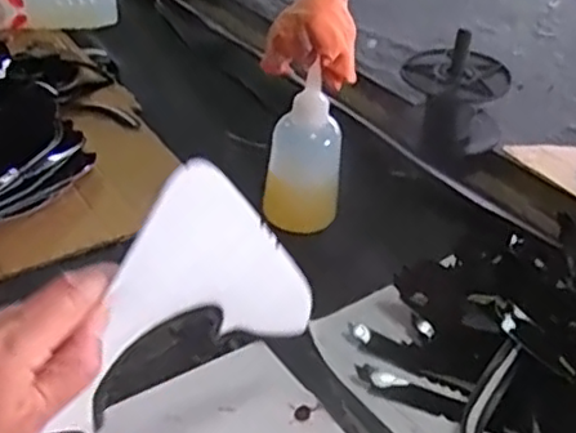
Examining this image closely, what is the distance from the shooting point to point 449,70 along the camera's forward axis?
2.227 feet

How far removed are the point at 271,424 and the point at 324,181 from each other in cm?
24.6

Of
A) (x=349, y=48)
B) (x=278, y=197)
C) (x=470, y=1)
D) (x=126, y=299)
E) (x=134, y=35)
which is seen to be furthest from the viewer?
(x=470, y=1)

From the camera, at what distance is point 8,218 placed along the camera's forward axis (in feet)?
2.115

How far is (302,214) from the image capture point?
68.8 cm

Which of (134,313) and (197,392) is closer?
(134,313)

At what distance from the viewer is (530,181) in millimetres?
657

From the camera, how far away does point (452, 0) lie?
1.265 m

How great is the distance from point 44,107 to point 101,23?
0.297 meters

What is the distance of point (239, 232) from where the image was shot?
1.287 feet

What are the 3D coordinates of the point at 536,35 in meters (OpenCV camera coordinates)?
(0.372, -0.271, 1.141)

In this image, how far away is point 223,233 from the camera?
383mm

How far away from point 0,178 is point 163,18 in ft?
1.534

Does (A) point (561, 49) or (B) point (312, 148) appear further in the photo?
(A) point (561, 49)

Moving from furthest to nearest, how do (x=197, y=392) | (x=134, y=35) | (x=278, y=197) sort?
(x=134, y=35) → (x=278, y=197) → (x=197, y=392)

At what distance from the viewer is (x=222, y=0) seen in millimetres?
1063

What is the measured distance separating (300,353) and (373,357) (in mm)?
53

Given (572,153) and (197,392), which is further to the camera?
(572,153)

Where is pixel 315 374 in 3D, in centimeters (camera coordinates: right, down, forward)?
(1.9, 11.1, 53.4)

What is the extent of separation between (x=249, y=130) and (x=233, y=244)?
1.667ft

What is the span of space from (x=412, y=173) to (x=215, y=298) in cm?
36.4

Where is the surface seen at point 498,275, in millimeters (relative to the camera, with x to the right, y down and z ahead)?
(155, 43, 558)

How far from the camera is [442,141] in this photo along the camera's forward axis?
689 mm
